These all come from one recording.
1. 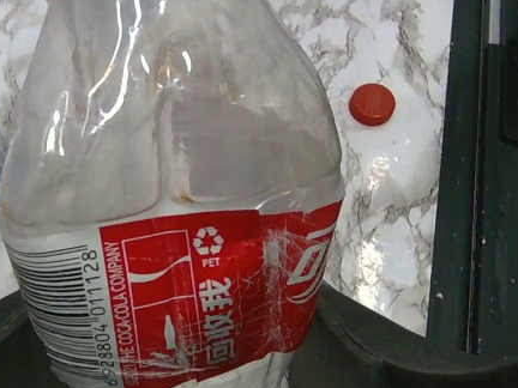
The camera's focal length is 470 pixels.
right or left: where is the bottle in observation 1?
left
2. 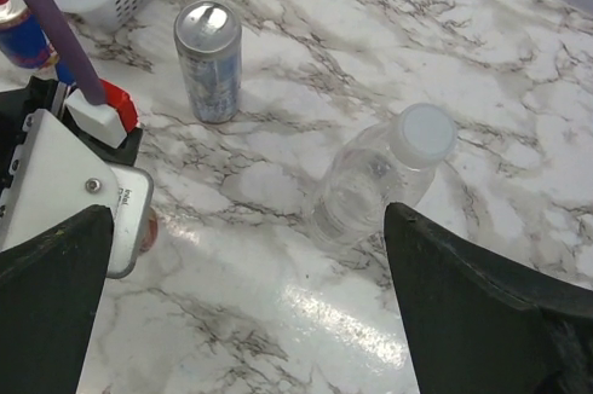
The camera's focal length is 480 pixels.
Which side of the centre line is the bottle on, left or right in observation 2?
right
